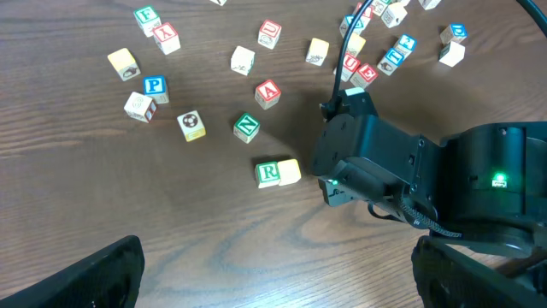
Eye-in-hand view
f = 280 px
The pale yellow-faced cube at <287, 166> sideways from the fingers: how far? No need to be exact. 0.02 m to the right
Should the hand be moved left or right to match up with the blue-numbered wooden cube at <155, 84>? left
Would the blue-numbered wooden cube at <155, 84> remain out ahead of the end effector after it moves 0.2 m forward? yes
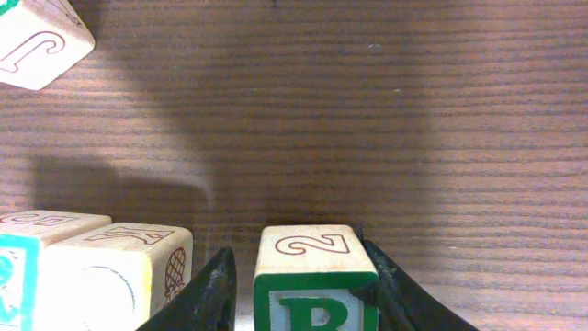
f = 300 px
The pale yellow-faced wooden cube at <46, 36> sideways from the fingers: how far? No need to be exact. 0.07 m to the left
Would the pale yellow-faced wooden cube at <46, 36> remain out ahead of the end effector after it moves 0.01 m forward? yes
